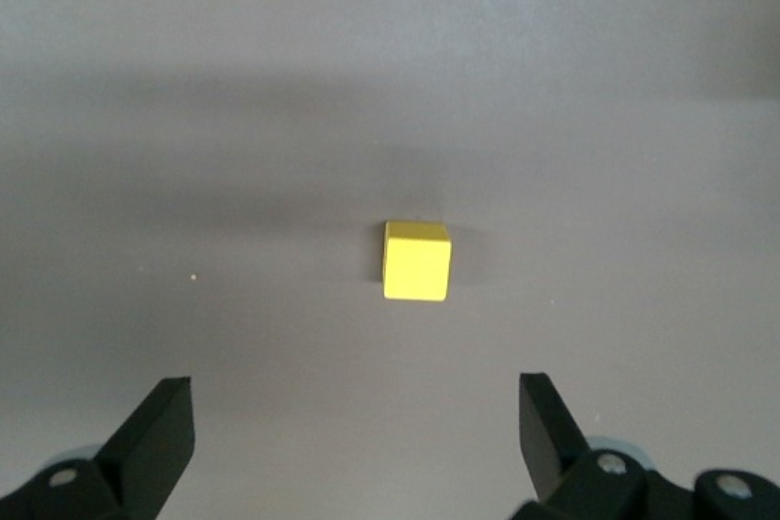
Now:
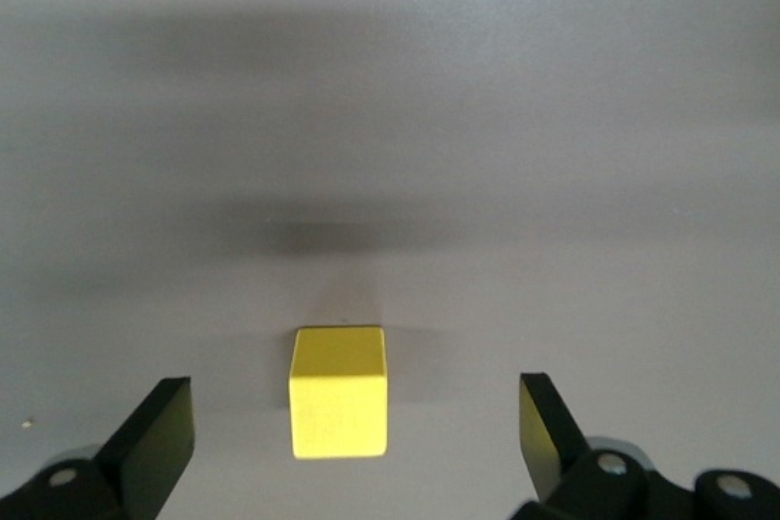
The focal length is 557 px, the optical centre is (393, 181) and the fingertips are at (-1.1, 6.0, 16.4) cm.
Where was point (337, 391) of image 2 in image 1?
[417, 250]
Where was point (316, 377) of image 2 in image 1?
[405, 239]
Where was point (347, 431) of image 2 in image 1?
[420, 281]
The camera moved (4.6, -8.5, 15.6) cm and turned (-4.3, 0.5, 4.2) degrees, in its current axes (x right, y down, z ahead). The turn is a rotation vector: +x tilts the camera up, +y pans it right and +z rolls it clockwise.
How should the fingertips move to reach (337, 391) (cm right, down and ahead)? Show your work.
Match in image 1: (417, 250)
Lens distortion: small
Without the rotation = (417, 250) rotated by (4.3, -0.5, -4.2) degrees = (415, 206)
Shift in y = 206 - 391 = -185 px
Pixels from centre = 206 - 181 = 25 px
Depth = (focal length × move down - pixels from centre × move ahead) / shift = (557 × (-8.5) - 25 × 15.6) / (-185) = (-4734.5 - 390) / (-185) = -5124.5 / (-185) = 27.7 cm
Right of the camera = (x - centre x) × depth / focal length = (337 - 393) × 27.7 / 557 = -2.8 cm
Down from the camera = (y - centre y) × depth / focal length = (391 - 181) × 27.7 / 557 = 10.4 cm
Offset = (right, down, depth) - fingertips = (-2.8, 10.4, 27.7) - (-1.1, 6.0, 16.4) = (-1.7, 4.4, 11.3) cm
Would the fingertips close on that exact spot? no
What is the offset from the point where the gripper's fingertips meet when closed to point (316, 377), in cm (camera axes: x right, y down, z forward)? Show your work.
Match in image 1: (405, 239)
Lens distortion: small
Without the rotation = (405, 239) rotated by (4.3, -0.5, -4.2) degrees = (403, 196)
Shift in y = 196 - 377 = -181 px
Pixels from centre = 196 - 181 = 15 px
Depth = (focal length × move down - pixels from centre × move ahead) / shift = (557 × (-8.5) - 15 × 15.6) / (-181) = (-4734.5 - 234) / (-181) = -4968.5 / (-181) = 27.5 cm
Right of the camera = (x - centre x) × depth / focal length = (316 - 393) × 27.5 / 557 = -3.8 cm
Down from the camera = (y - centre y) × depth / focal length = (377 - 181) × 27.5 / 557 = 9.7 cm
Offset = (right, down, depth) - fingertips = (-3.8, 9.7, 27.5) - (-1.1, 6.0, 16.4) = (-2.7, 3.7, 11.1) cm
Would the fingertips close on that exact spot? no
